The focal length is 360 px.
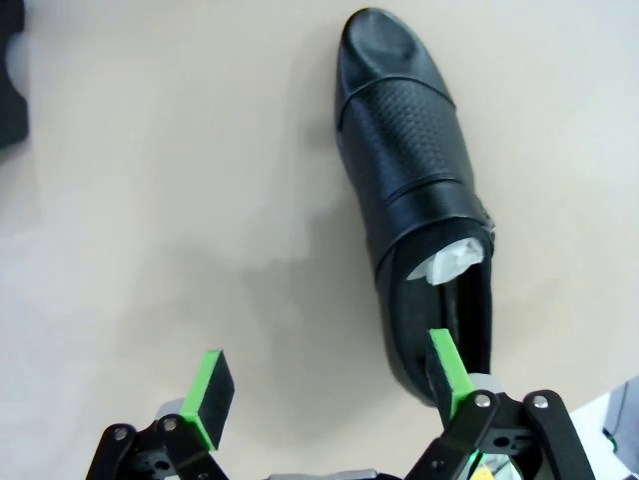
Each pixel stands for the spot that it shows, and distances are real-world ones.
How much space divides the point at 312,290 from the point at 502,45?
26.1 centimetres

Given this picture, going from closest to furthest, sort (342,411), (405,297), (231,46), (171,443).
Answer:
(171,443) → (405,297) → (231,46) → (342,411)

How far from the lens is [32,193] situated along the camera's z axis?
25.5 centimetres

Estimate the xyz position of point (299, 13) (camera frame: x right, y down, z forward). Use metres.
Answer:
(-0.016, -0.179, 0.239)

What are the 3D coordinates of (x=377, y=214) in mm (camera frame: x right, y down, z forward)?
(33, -18, 207)

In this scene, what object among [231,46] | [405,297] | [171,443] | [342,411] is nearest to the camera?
[171,443]

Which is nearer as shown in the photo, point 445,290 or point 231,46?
point 445,290

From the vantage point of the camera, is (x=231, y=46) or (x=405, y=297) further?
(x=231, y=46)

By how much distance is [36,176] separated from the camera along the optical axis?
0.828ft

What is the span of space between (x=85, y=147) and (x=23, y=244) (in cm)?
11.9

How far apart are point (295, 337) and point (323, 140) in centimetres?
15.4

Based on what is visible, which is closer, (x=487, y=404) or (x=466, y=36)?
(x=487, y=404)

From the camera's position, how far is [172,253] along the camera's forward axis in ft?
0.88

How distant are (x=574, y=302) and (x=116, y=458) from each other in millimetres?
371

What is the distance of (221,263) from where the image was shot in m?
0.27

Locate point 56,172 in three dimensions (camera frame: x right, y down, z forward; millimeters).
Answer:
(-230, -64, 253)

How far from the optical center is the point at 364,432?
11.97 inches

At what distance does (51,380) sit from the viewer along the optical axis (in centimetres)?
28.8

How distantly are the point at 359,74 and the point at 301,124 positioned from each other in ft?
0.19

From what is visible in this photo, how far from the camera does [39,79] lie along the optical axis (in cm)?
23.6

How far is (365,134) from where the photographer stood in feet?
0.71

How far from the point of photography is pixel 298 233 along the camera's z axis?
0.27 meters

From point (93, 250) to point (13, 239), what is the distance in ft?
0.35
